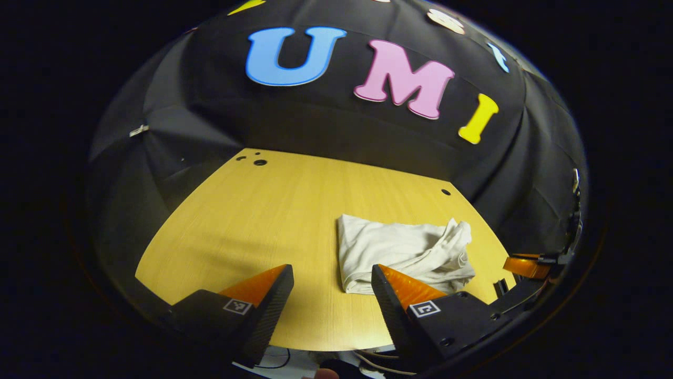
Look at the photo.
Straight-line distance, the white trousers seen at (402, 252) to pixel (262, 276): 0.31 metres.
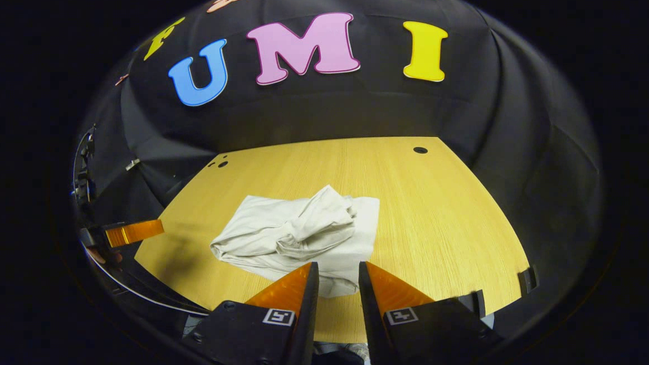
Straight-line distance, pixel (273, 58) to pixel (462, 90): 0.71 metres.
